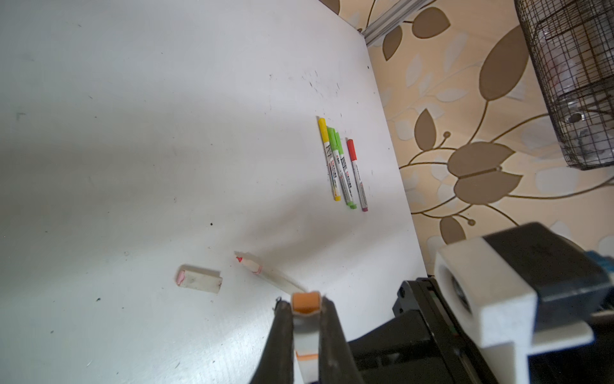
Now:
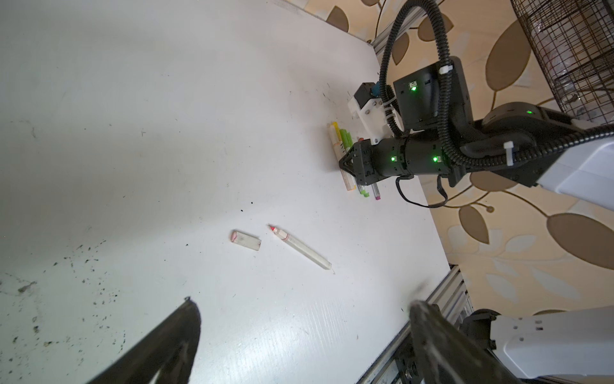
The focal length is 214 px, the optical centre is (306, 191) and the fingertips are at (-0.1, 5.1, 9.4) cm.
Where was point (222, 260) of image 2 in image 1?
[161, 313]
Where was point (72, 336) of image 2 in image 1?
out of view
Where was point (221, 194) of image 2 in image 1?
[164, 212]
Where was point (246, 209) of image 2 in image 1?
[202, 234]
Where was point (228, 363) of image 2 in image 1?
out of view
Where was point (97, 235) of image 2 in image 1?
out of view
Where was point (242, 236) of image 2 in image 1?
[193, 277]
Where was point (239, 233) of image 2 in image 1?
[189, 272]
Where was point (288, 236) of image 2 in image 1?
[261, 267]
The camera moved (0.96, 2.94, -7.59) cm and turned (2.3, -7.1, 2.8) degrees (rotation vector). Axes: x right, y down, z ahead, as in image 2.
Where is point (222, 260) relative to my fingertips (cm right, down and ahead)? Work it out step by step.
Match in image 1: (161, 313)
Lens distortion: small
Without the rotation = (161, 313) rotated by (-2.3, 7.1, -2.8) degrees = (200, 322)
Shift in y = 322 - 260 = 62 px
Pixels from centre = 322 - 191 = 131 px
Depth = (focal length × move down - pixels from centre × move ahead) / shift = (214 × 2.94 - 131 × (-7.59)) / 62 = (629.16 - (-994.29)) / 62 = 1623.45 / 62 = 26.2 cm
Right of the camera ≈ -10.2 cm
Down from the camera ≈ 7.9 cm
Offset = (right, down, depth) - fingertips = (-10.2, 7.9, 26.2) - (-0.1, 5.1, 9.4) = (-10.1, 2.8, 16.8) cm
If I closed now, would that point be between the fingertips? no
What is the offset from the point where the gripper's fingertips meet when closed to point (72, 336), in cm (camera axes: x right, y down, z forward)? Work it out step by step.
Match in image 1: out of view, so can't triangulate
Depth by eye ≈ 17.9 cm
Right of the camera ≈ -19.7 cm
Down from the camera ≈ 11.4 cm
Offset = (right, down, depth) - fingertips = (-19.7, 11.4, 17.9) - (-0.1, 5.1, 9.4) = (-19.6, 6.3, 8.5) cm
If I closed now, would that point be between the fingertips? no
